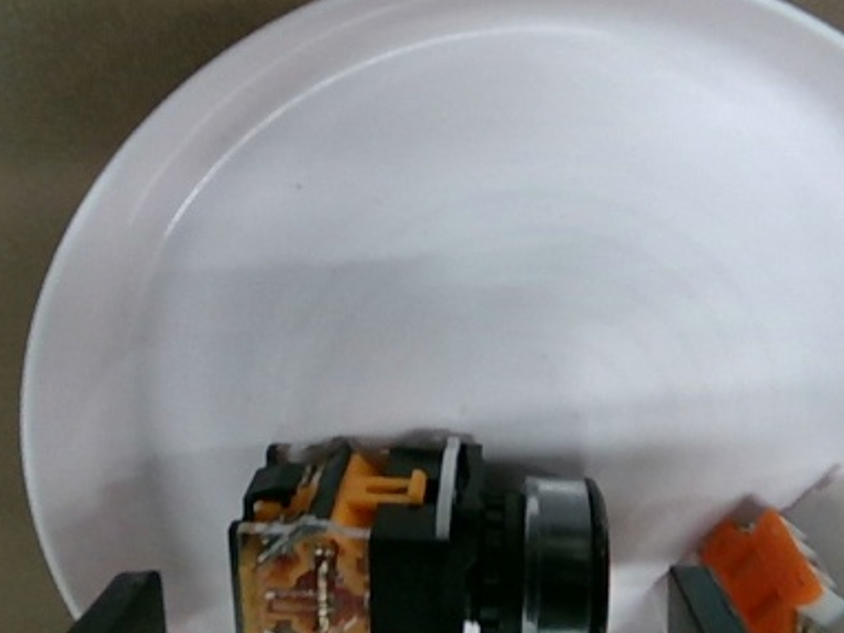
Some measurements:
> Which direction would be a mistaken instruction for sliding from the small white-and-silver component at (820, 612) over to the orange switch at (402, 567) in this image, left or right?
right
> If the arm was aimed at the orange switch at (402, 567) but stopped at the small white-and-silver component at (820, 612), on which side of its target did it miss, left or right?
right
